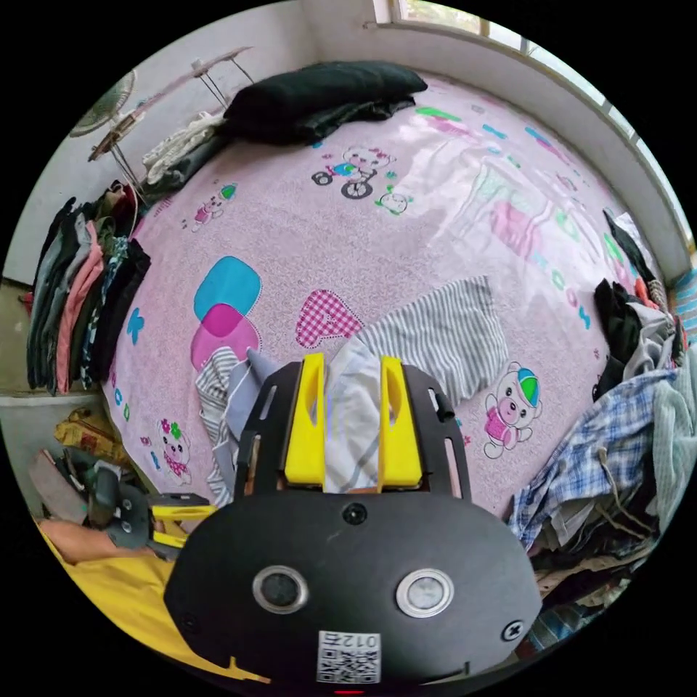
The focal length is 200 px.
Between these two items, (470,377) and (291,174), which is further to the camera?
(291,174)

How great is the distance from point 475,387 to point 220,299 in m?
0.398

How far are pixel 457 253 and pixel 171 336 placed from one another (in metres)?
0.508

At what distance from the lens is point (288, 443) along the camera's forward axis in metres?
0.067

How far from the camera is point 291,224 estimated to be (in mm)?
285

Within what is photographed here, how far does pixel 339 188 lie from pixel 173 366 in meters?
0.435

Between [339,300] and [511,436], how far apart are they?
1.042 ft

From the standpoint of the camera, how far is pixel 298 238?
0.279 m

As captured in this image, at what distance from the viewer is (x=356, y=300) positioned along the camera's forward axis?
10.22 inches

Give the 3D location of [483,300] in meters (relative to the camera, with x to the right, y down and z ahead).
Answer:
(0.187, -0.076, 0.243)

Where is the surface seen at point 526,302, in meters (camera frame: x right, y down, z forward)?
(0.278, -0.082, 0.241)

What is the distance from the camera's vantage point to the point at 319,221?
282 mm

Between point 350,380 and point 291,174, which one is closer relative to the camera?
point 350,380

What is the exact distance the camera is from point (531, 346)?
23.5cm

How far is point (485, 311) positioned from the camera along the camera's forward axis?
241 mm

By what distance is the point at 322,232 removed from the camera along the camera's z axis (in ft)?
0.913

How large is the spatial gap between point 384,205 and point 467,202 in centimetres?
15.3

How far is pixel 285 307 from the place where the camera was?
10.51 inches

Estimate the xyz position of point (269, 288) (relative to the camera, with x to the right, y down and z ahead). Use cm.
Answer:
(-11.5, -9.5, 27.2)

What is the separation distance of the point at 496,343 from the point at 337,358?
220mm
